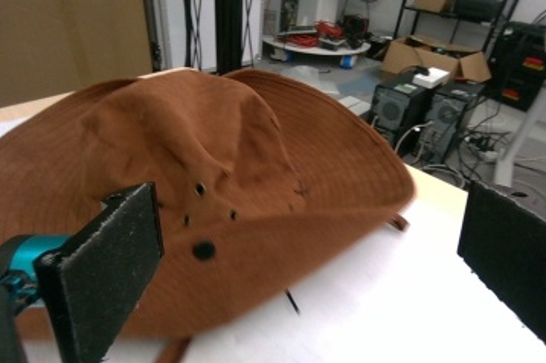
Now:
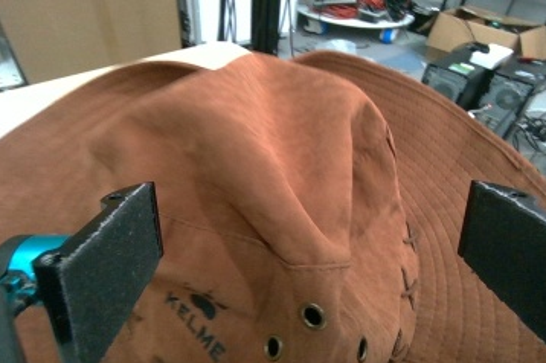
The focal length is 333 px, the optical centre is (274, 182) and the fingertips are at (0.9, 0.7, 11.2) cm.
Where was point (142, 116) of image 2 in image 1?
[113, 101]
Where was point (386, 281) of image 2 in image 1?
[274, 209]
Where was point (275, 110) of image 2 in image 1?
[198, 102]
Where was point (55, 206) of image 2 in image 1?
[52, 177]
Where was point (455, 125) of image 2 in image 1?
[342, 119]
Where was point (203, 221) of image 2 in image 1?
[149, 159]
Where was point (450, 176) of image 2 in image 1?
[337, 152]
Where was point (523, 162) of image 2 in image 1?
[379, 140]
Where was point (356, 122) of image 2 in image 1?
[247, 107]
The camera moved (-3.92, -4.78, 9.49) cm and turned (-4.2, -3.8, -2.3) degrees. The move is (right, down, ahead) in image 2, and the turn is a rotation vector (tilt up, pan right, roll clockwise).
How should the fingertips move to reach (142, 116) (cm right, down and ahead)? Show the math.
Match in image 1: (113, 101)
Lens distortion: small
Corrected for the turn = (113, 101) rotated by (4.2, 3.8, 2.3) degrees = (140, 71)
Parallax in y = 71 − 116 = -45 px
Pixels from centre = 71 − 182 = -111 px
Depth = (focal length × move down − pixels from centre × move ahead) / parallax = (333 × (-4.78) − (-111) × 9.49) / (-45) = (-1591.74 − (-1053.39)) / (-45) = -538.35 / (-45) = 12.0 cm
Right of the camera = (x − centre x) × depth / focal length = (142 − 274) × 12.0 / 333 = -4.8 cm
Down from the camera = (y − centre y) × depth / focal length = (116 − 182) × 12.0 / 333 = -2.4 cm
Offset = (right, down, depth) − fingertips = (-4.8, -2.4, 12.0) − (0.9, 0.7, 11.2) = (-5.7, -3.1, 0.8) cm
Between the fingers? no
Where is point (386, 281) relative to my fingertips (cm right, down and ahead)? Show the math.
Match in image 1: (274, 209)
Lens distortion: small
Corrected for the turn = (274, 209) rotated by (4.2, 3.8, 2.3) degrees = (295, 185)
Parallax in y = 185 − 281 = -96 px
Pixels from centre = 185 − 182 = 3 px
Depth = (focal length × move down − pixels from centre × move ahead) / parallax = (333 × (-4.78) − 3 × 9.49) / (-96) = (-1591.74 − 28.47) / (-96) = -1620.21 / (-96) = 16.9 cm
Right of the camera = (x − centre x) × depth / focal length = (386 − 274) × 16.9 / 333 = 5.7 cm
Down from the camera = (y − centre y) × depth / focal length = (281 − 182) × 16.9 / 333 = 5.0 cm
Offset = (right, down, depth) − fingertips = (5.7, 5.0, 16.9) − (0.9, 0.7, 11.2) = (4.8, 4.3, 5.7) cm
Between the fingers? no
